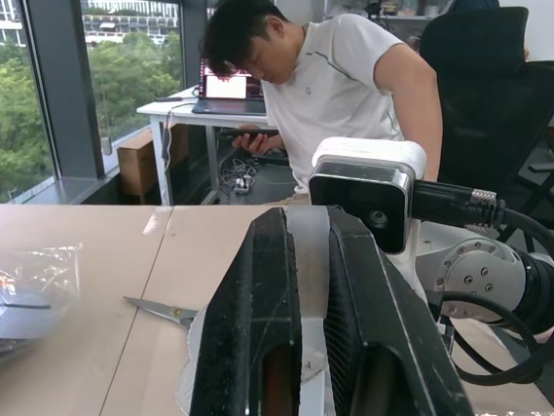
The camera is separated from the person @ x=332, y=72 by 95.6 cm.
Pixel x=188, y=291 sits 44.7 cm from the camera.
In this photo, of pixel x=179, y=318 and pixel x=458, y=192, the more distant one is pixel x=179, y=318.
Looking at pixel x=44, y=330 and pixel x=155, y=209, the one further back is pixel x=155, y=209.
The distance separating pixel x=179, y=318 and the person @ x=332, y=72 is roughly 75.3 cm.
